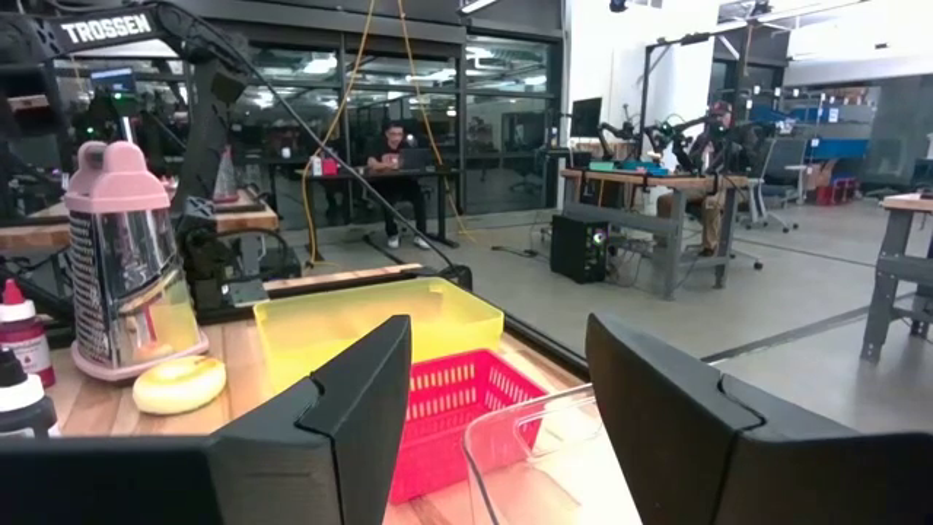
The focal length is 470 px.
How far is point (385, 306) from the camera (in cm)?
65.9
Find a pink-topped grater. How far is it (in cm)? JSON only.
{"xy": [126, 263], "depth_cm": 50.5}
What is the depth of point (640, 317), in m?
2.829
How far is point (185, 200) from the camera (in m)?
0.648
